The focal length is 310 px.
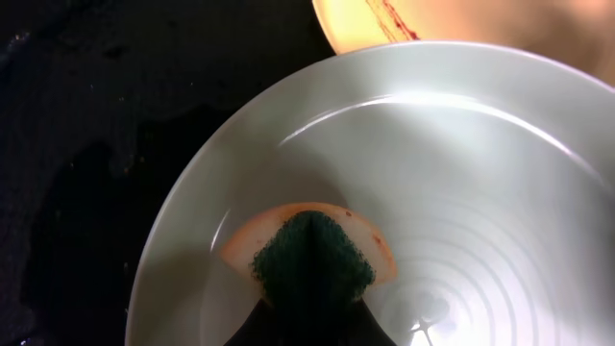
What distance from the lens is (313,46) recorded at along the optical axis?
16.7cm

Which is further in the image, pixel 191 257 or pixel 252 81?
pixel 252 81

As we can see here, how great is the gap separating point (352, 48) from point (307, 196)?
8.8cm

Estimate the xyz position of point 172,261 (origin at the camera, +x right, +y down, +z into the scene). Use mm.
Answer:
(-45, 28, 100)

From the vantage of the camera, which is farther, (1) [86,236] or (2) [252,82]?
(2) [252,82]

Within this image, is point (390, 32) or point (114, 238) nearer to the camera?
point (114, 238)

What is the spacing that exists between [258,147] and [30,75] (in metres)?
0.109

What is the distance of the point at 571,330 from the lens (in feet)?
0.331

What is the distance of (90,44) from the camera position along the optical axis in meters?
0.143

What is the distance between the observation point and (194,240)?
10.5 cm

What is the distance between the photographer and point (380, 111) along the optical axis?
0.391 ft

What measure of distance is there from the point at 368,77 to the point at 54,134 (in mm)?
129

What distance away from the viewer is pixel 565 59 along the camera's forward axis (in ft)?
0.591

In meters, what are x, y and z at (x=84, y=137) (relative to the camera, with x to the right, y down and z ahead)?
(-0.095, -0.015, 0.129)

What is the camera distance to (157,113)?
5.46 inches

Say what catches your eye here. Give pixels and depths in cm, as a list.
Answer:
- sponge (309,244): 7.5 cm
- mint plate (461,183): 11.8 cm

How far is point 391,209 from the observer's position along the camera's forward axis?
0.388ft

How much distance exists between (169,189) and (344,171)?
72 mm
